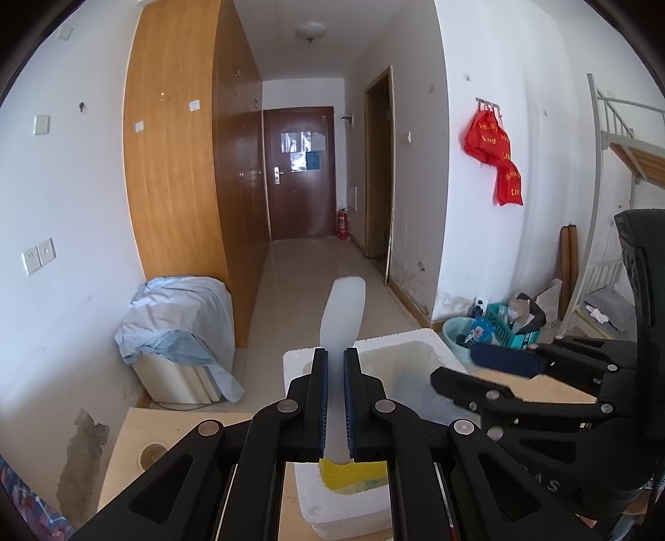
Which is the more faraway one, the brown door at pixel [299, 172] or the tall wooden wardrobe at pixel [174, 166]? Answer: the brown door
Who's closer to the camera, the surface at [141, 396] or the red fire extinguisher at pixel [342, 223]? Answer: the surface at [141, 396]
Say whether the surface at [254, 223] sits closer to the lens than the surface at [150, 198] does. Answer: no
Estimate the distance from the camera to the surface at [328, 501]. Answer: 0.13m
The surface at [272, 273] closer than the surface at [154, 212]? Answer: no
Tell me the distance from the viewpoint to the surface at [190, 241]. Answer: 1.27m
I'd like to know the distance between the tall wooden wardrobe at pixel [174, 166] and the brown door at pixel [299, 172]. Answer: 2.64m
